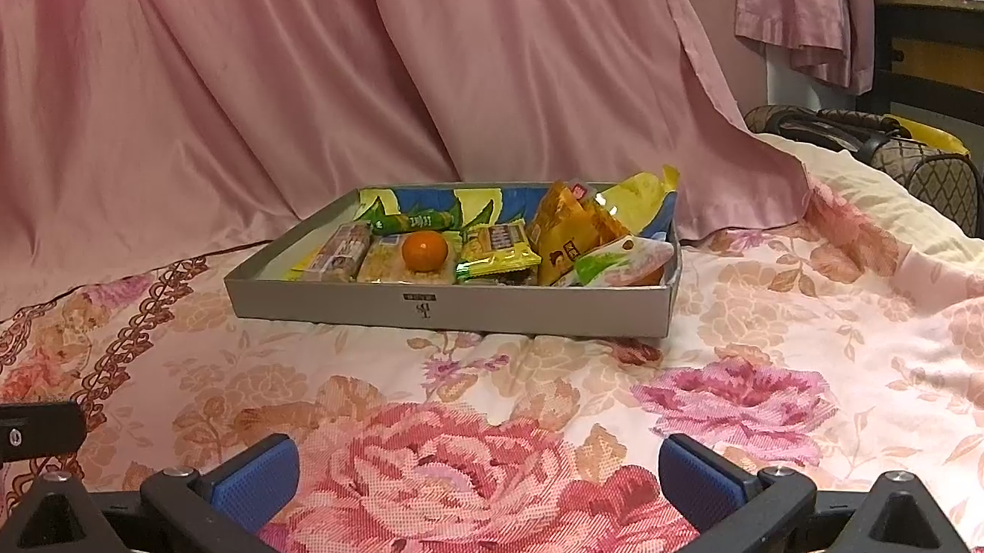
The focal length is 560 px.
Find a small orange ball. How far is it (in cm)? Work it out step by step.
Location: (424, 250)
Edges: (401, 251), (448, 251)
Size in pixels = 448 - 401 = 47 px
Physical size ~ 3.4 cm
Depth = focal length * physical size / size in pixels = 560 * 3.4 / 47 = 40.5 cm
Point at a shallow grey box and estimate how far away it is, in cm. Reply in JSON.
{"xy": [528, 310], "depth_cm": 35.7}
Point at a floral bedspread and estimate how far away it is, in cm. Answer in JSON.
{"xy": [462, 458], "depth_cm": 28.1}
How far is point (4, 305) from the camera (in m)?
0.462
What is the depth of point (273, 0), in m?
0.555
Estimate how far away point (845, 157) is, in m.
0.439
